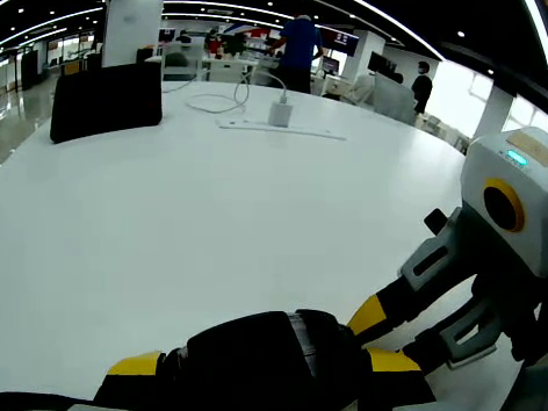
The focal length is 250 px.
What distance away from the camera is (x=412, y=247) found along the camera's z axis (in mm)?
272

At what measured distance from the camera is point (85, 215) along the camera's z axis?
0.20 m

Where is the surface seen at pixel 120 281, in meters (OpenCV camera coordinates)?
(-0.117, 0.054, 0.155)

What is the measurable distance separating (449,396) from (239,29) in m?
7.31

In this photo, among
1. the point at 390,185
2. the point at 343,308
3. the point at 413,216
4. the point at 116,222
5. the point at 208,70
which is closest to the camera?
the point at 343,308

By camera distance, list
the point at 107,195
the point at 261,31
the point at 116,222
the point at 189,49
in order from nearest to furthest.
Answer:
the point at 116,222
the point at 107,195
the point at 189,49
the point at 261,31

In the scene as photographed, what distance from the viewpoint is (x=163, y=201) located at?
24.1cm

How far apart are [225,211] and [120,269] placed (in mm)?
119

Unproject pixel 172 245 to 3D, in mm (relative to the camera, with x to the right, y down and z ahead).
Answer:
(-87, 33, 197)

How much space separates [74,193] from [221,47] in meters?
3.65

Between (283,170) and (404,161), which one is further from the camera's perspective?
(404,161)

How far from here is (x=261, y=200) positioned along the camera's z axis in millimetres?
278

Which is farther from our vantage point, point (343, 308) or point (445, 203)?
point (445, 203)

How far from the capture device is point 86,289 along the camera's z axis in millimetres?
139

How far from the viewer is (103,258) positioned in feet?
0.55

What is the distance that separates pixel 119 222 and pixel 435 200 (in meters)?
0.53

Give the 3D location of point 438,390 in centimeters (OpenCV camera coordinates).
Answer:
(13.4, 14.3, 12.3)

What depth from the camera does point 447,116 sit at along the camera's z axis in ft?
14.53

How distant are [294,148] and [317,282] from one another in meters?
0.29

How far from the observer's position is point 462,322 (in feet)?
0.32

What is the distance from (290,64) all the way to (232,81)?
830 millimetres

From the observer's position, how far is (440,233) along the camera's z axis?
0.14 m
